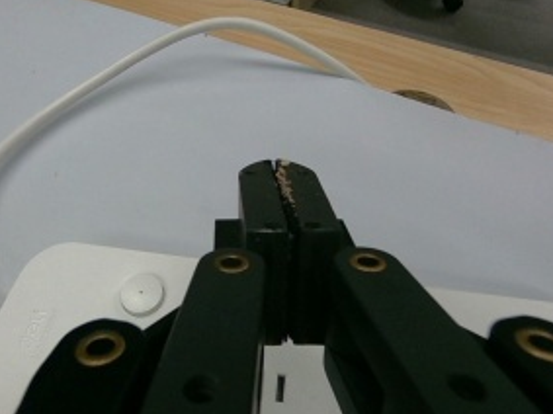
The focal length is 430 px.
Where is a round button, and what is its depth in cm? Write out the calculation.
Location: (143, 293)
Edge pixels: (120, 294), (163, 294)
Apparent size = 163 - 120 = 43 px
Physical size ≈ 1.5 cm
Distance from the camera = focal length × physical size / apparent size = 430 × 1.5 / 43 = 15.0 cm
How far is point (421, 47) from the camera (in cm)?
32.2
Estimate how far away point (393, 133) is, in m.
0.233
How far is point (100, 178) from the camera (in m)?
0.220
